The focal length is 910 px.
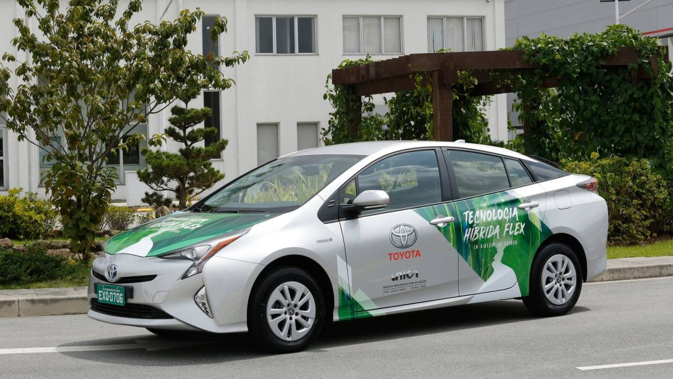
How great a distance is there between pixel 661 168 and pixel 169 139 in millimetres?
17547

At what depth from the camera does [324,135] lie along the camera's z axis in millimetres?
17797

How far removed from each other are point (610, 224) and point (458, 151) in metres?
6.93

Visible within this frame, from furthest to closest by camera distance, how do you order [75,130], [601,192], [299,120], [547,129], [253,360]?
[299,120], [547,129], [601,192], [75,130], [253,360]

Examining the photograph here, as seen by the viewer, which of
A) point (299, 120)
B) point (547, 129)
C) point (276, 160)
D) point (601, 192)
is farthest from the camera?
point (299, 120)

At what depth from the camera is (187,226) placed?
22.6 feet

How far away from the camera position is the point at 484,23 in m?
32.0

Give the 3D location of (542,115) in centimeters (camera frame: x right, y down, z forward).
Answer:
(374, -135, 1642)

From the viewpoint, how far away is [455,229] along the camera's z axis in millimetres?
7504

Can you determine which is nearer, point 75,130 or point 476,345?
point 476,345

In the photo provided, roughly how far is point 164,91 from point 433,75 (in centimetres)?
484

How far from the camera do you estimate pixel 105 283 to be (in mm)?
6734

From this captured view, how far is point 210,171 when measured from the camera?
23.2m

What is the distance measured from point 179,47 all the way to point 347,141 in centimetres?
581

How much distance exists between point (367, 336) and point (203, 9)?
23.7m

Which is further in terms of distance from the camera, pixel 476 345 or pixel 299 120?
pixel 299 120

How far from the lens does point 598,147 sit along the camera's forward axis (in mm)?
14930

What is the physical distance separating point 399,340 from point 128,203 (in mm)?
20683

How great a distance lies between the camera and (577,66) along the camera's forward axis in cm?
1452

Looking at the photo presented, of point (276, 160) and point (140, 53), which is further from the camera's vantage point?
point (140, 53)

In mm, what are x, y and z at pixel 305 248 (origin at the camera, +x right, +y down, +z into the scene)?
(-228, 434, 6645)

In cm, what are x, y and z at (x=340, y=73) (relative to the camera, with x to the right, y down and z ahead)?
(8, -215, 1681)

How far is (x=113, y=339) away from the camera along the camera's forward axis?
7602 millimetres
